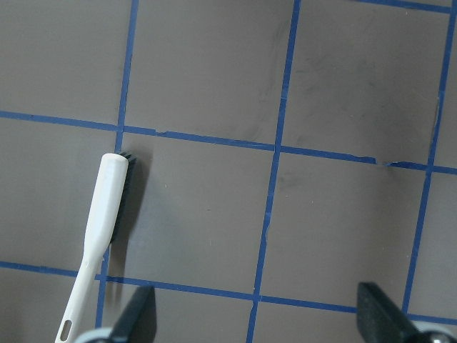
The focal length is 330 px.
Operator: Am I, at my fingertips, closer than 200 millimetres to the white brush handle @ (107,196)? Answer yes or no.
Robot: No
